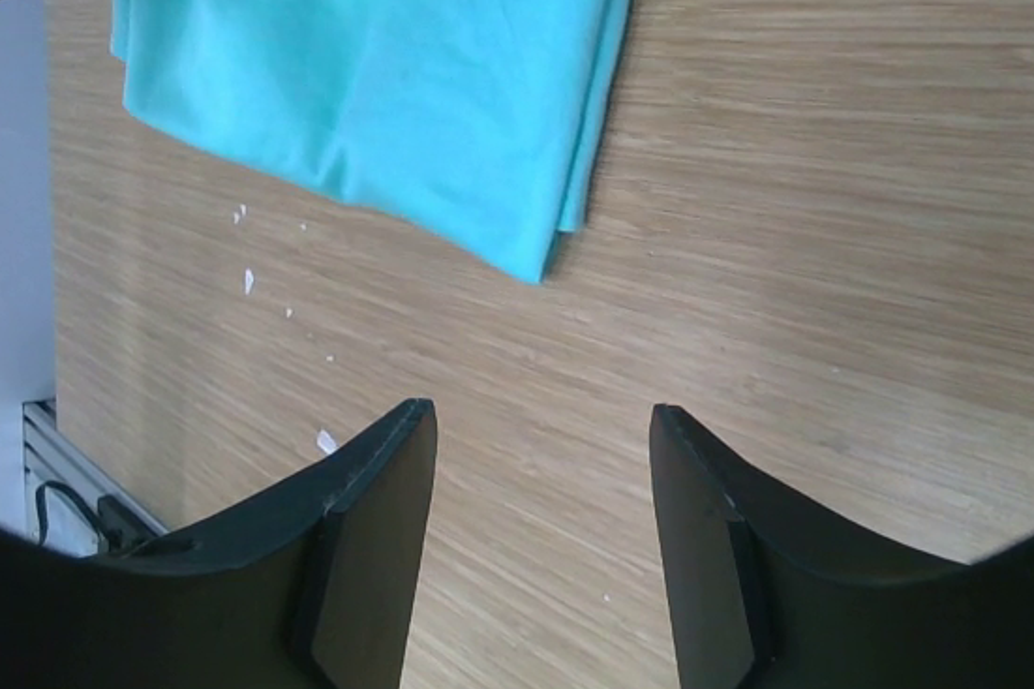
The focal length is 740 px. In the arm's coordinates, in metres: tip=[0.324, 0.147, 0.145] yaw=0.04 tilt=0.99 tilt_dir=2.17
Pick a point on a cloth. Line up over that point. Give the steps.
Cloth: at (393, 44)
Going straight down, the gripper lands at: (785, 355)
Gap right in the picture ≈ -0.162 m
Gap up in the picture ≈ 0.125 m
Picture right, in the arm's axes = (cos(yaw), sin(yaw)) = (cos(0.04), sin(0.04)) = (0.999, 0.040)
Picture up, in the arm's axes = (-sin(yaw), cos(yaw)) = (-0.040, 0.999)
Move = gap right * picture right + gap up * picture up = -0.162 * (0.999, 0.040) + 0.125 * (-0.040, 0.999) = (-0.167, 0.118) m
New position = tip + move = (0.324, 0.147) + (-0.167, 0.118) = (0.157, 0.265) m
Length of the move = sqrt((-0.167)^2 + 0.118^2) = 0.204 m
Lined up already (within 0.02 m)? 0.204 >= 0.02, so no
